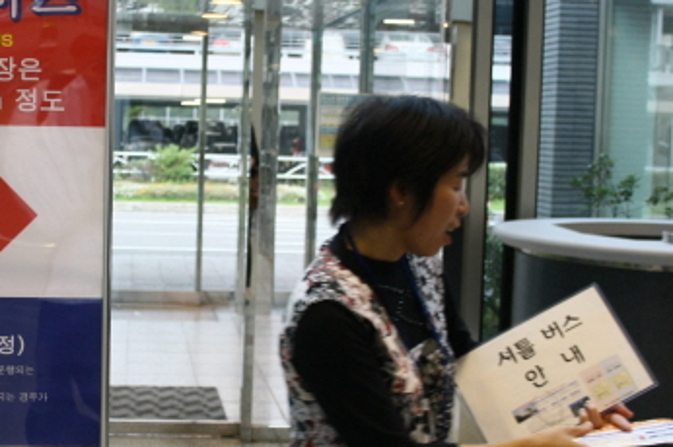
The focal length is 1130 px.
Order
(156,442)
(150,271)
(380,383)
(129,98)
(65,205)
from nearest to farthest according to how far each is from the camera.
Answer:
(380,383)
(65,205)
(156,442)
(129,98)
(150,271)

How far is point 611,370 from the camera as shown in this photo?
1.81 m

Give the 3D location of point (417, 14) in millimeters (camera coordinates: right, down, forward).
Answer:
(392, -1028, 5588)

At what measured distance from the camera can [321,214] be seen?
6.18 meters

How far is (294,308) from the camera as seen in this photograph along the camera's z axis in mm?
1726

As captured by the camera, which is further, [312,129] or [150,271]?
[150,271]

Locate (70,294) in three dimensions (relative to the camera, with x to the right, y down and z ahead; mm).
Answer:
(-522, 140, 2183)

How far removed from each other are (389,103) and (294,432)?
54 cm

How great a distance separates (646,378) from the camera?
1.80 meters

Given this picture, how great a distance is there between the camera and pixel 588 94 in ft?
19.2

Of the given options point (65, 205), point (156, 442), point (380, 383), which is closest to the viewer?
point (380, 383)

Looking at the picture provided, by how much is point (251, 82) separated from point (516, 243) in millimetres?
1632

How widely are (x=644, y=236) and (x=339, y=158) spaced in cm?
368

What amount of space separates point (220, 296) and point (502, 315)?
12.2 ft

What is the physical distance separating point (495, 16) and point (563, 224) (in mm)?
1145

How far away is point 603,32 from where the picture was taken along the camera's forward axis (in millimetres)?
5834

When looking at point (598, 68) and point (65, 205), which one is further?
point (598, 68)

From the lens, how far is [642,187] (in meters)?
5.94

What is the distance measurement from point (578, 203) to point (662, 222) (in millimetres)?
736

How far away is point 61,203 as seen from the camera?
2.17 meters

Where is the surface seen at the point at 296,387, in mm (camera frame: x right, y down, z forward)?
(-63, 255, 1757)

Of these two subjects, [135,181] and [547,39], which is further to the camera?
[135,181]

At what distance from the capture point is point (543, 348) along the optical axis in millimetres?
1845
